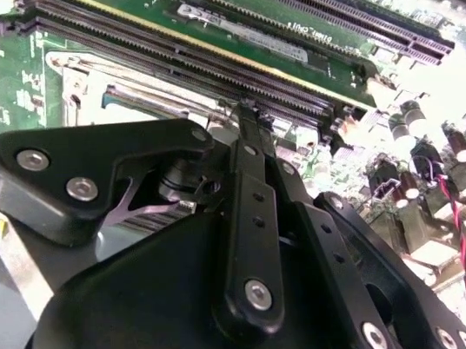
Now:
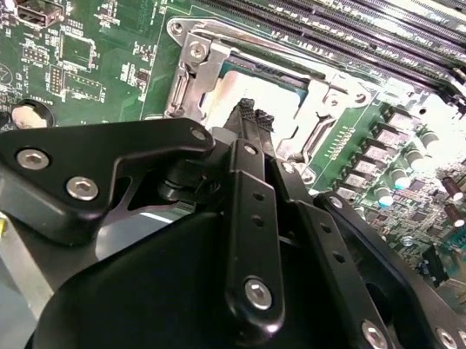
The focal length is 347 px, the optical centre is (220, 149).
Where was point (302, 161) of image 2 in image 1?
hidden
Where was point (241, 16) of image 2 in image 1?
[109, 53]
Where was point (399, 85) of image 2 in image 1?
[280, 119]
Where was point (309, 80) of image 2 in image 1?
[187, 112]
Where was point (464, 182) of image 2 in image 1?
[363, 209]
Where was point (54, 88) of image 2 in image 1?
out of view
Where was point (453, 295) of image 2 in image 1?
hidden
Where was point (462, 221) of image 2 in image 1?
hidden
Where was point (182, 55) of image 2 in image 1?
[64, 88]
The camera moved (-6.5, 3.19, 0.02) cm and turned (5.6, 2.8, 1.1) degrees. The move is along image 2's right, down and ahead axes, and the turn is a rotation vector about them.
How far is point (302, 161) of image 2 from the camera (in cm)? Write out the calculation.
In image 1: hidden, so can't triangulate
Estimated depth ≈ 19.0 cm
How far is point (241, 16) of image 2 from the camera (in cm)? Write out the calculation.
In image 1: (109, 53)
Lens distortion: small
With the camera's turn undone = (109, 53) rotated by (-5.6, -2.8, -1.1) degrees = (91, 90)
Disparity in x = 91 − 241 = -150 px
Pixels from centre = 91 − 220 = -129 px
Depth = (focal length × move right − pixels from centre × move ahead) / disparity = (347 × (-6.5) − (-129) × 0.02) / (-150) = (-2255.5 − (-2.58)) / (-150) = -2252.92 / (-150) = 15.0 cm
